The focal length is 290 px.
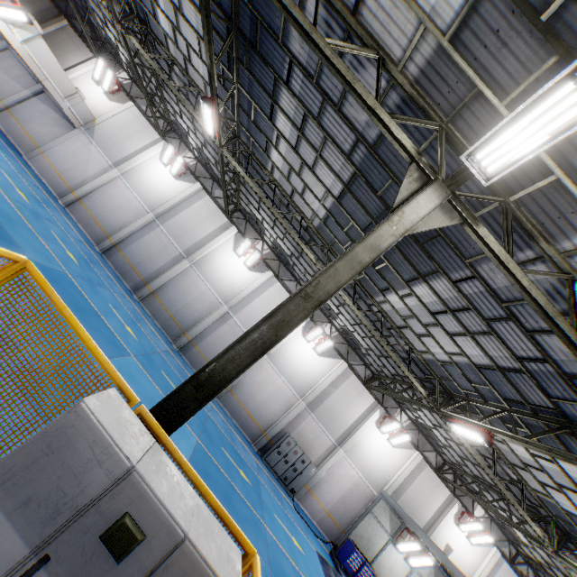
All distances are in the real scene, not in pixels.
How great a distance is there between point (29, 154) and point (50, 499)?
25.0 metres

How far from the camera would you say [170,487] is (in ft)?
8.43

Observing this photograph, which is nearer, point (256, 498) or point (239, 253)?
point (256, 498)

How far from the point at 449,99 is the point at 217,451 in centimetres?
1342

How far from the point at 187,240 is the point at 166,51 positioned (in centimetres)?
1003

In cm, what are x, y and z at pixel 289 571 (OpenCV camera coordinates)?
(5, 952, 972)

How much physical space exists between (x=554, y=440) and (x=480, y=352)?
3657 millimetres

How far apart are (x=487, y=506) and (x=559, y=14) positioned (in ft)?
67.9

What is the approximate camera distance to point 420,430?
20.0 meters

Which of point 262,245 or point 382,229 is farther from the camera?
point 262,245

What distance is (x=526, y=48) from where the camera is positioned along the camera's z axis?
4184mm

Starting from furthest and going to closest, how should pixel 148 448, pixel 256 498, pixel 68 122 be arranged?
pixel 68 122, pixel 256 498, pixel 148 448

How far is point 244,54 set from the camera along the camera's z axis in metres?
9.32

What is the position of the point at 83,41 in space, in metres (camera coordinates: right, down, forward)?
(-14.95, -18.04, 21.03)

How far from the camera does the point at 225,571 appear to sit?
2.41 m

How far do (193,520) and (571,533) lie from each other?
1833 centimetres

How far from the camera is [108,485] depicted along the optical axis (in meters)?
2.27

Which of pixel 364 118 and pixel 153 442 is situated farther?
pixel 364 118

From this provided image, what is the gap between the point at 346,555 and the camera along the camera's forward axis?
15336 mm

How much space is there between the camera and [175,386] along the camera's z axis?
42.4 feet

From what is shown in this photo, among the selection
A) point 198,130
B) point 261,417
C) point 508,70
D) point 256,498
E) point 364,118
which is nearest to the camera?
point 508,70

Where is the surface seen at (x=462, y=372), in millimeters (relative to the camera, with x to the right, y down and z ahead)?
(6608, 3209, 10984)

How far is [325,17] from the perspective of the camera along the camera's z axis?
20.8 feet
